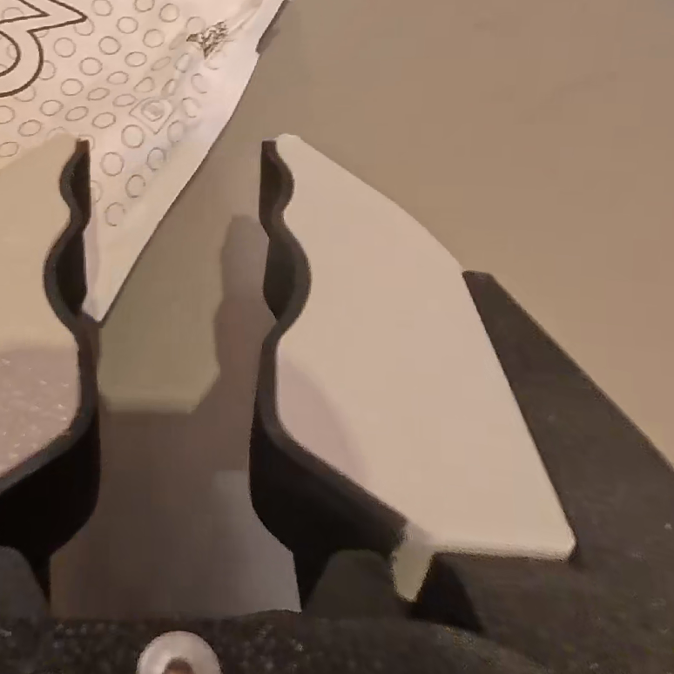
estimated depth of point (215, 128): 19.3 cm.
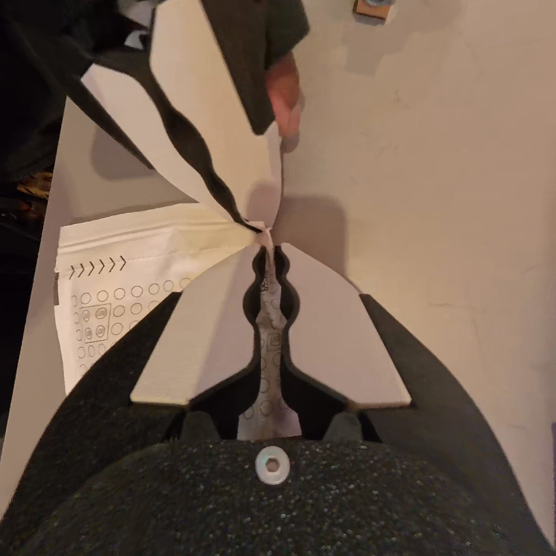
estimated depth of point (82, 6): 7.9 cm.
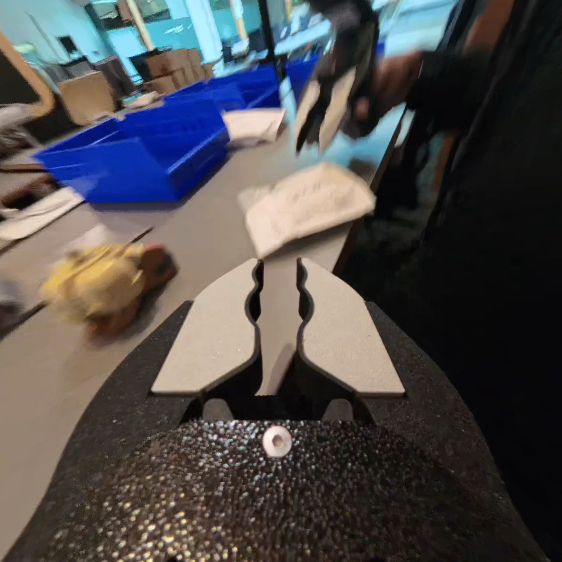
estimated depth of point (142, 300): 25.4 cm.
